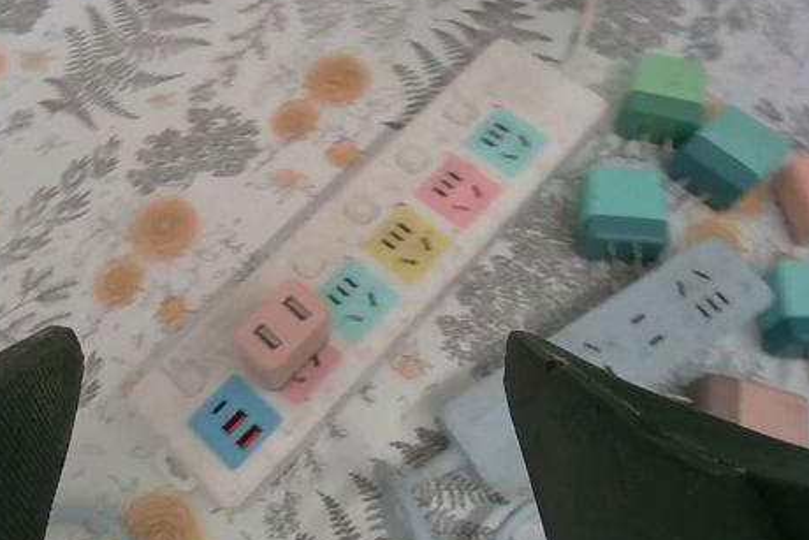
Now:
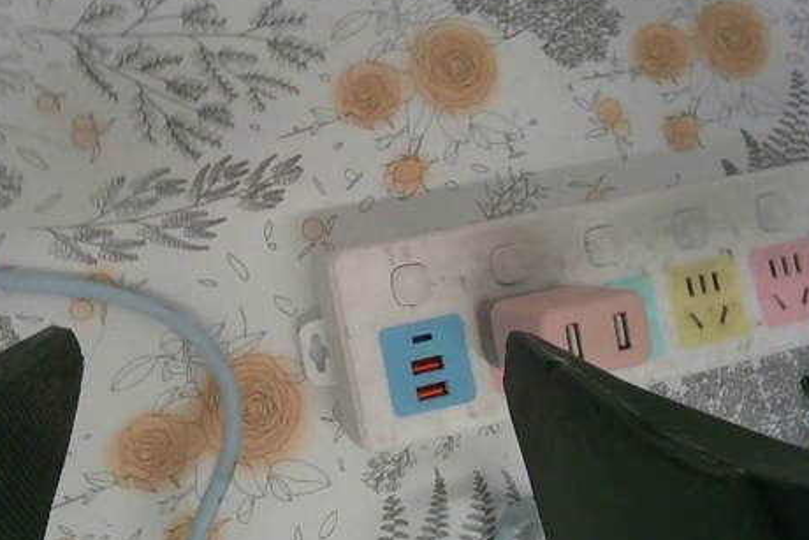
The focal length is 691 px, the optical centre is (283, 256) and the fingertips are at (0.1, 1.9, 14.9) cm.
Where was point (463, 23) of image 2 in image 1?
[153, 199]
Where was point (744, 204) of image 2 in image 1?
[389, 168]
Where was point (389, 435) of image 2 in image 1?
[235, 487]
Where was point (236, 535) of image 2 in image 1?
out of view
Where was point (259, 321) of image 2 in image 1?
[128, 475]
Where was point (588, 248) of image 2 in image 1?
[298, 271]
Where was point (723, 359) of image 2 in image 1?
[448, 271]
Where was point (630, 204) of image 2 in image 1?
[311, 224]
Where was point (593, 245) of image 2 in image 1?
[300, 267]
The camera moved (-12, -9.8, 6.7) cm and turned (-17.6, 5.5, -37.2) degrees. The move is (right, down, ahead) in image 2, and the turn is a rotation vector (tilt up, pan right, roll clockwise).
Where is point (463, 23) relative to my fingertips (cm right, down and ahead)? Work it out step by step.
In image 1: (153, 199)
Lens distortion: small
Corrected for the turn = (153, 199) rotated by (17.6, -5.5, 37.2) degrees = (212, -116)
Parallax in x = 212 - 463 = -251 px
Pixels from centre = 212 - 283 = -71 px
Depth = (focal length * move right - pixels from centre * move ahead) / parallax = (691 * (-12) - (-71) * 6.7) / (-251) = (-8292 - (-475.7)) / (-251) = -7816.3 / (-251) = 31.1 cm
Right of the camera = (x - centre x) * depth / focal length = (463 - 283) * 31.1 / 691 = 8.1 cm
Down from the camera = (y - centre y) * depth / focal length = (23 - 256) * 31.1 / 691 = -10.5 cm
Offset = (right, down, depth) - fingertips = (8.1, -10.5, 31.1) - (0.1, 1.9, 14.9) = (8.0, -12.4, 16.2) cm
Between the fingers? no
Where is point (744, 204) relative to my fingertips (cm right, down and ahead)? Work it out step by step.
In image 1: (389, 168)
Lens distortion: small
Corrected for the turn = (389, 168) rotated by (17.6, -5.5, 37.2) degrees = (434, 24)
Parallax in x = 434 - 744 = -310 px
Pixels from centre = 434 - 283 = 151 px
Depth = (focal length * move right - pixels from centre * move ahead) / parallax = (691 * (-12) - 151 * 6.7) / (-310) = (-8292 - 1011.7) / (-310) = -9303.7 / (-310) = 30.0 cm
Right of the camera: about 20.3 cm
Down from the camera: about -2.3 cm
Offset = (right, down, depth) - fingertips = (20.3, -2.3, 30.0) - (0.1, 1.9, 14.9) = (20.2, -4.2, 15.1) cm
Between the fingers? no
